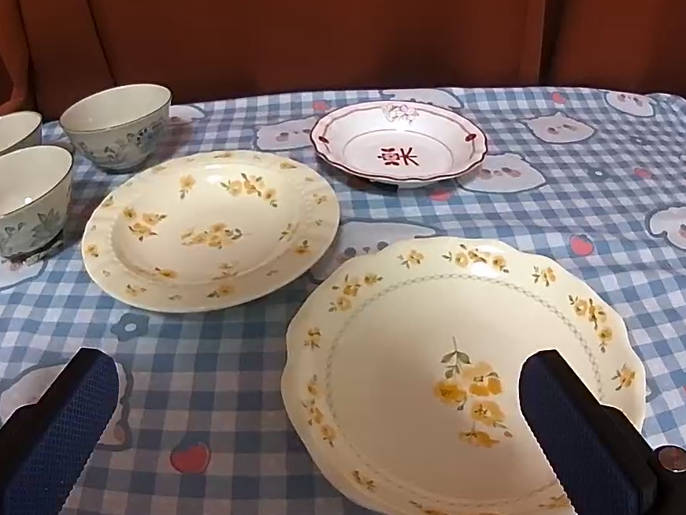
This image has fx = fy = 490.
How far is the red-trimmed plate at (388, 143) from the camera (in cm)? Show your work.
Physical span ~ 17.5 cm
Edge pixels: (311, 136), (486, 150)
Span in pixels = sqrt((486 - 311)**2 + (150 - 136)**2) = 176 px
Depth = focal length * physical span / span in pixels = 490 * 17.5 / 176 = 48.7 cm
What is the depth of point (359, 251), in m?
0.387
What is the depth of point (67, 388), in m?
0.084
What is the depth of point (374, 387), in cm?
27.1
